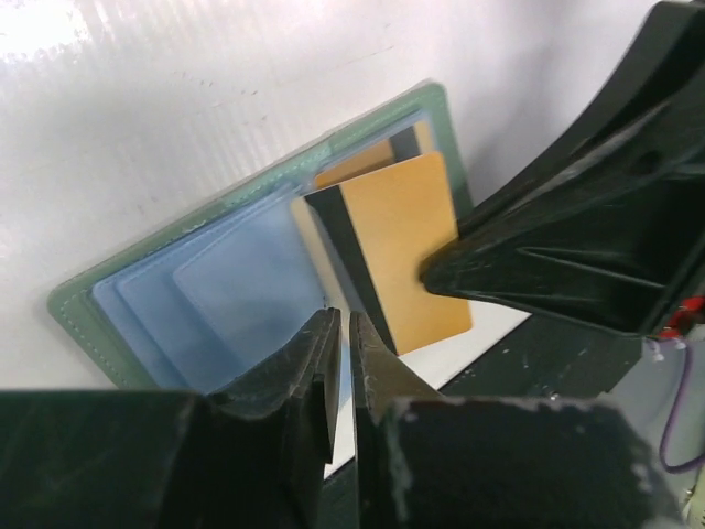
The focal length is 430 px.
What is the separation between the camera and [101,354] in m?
0.13

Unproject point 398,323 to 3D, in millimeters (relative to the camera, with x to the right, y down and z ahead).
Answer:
(21, 23, 182)

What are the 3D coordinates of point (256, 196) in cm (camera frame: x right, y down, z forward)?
(-3.1, -2.4, 14.6)

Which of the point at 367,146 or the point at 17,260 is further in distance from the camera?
the point at 367,146

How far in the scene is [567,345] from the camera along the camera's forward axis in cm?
30.0

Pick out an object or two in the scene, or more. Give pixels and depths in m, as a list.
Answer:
- gold card (396, 248): 0.168 m
- card holder (197, 292): 0.143 m

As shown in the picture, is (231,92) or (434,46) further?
(434,46)

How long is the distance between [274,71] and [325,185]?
0.04m

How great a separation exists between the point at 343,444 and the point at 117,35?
0.18 metres

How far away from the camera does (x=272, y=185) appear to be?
0.15 m

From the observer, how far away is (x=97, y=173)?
121 mm

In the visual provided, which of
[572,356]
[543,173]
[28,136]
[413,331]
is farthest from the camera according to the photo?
[572,356]

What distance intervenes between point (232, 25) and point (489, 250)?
0.362 ft

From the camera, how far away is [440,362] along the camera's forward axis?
0.23 metres

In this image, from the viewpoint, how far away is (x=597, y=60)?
0.755 ft

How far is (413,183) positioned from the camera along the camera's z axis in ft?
0.52

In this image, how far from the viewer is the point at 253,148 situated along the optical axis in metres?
0.14

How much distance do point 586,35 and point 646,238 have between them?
0.447 ft
